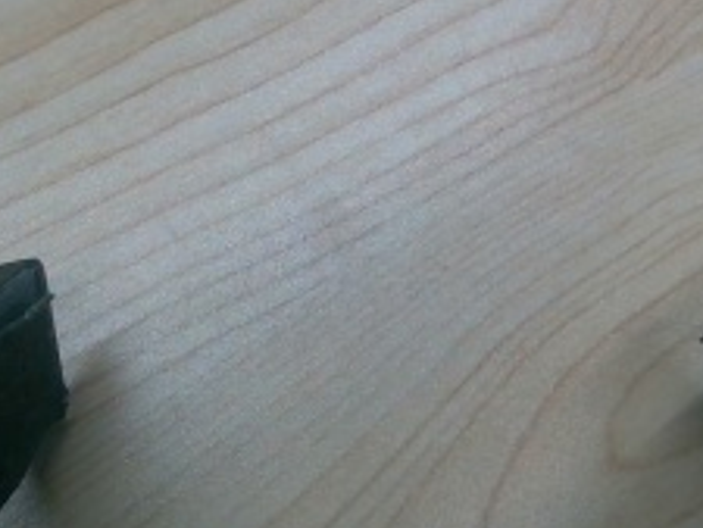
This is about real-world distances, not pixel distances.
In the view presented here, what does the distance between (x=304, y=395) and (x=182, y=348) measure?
2.0 centimetres

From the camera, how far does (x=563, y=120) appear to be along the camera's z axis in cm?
12.1

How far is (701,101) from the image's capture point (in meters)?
0.123

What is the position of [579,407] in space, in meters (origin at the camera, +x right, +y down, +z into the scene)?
(0.033, 0.021, 0.098)

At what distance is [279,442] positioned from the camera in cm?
9.5

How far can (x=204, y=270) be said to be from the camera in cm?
10.6

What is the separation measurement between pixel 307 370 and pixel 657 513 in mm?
52

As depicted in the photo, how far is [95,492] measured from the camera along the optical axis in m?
0.091

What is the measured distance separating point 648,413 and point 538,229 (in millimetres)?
33

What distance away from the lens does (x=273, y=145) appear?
0.117 meters

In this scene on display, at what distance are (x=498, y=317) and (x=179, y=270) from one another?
0.164 ft

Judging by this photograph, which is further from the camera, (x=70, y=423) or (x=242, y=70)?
(x=242, y=70)

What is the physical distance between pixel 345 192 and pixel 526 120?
35 millimetres

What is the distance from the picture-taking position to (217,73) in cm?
12.4

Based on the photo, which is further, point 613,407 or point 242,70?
point 242,70

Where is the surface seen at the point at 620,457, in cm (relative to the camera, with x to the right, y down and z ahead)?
(3.8, 2.7, 9.5)

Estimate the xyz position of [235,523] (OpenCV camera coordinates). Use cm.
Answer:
(-1.6, 3.5, 9.0)

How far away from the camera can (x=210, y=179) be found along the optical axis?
4.47 inches

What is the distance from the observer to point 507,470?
94 mm

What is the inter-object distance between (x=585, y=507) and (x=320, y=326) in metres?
0.045
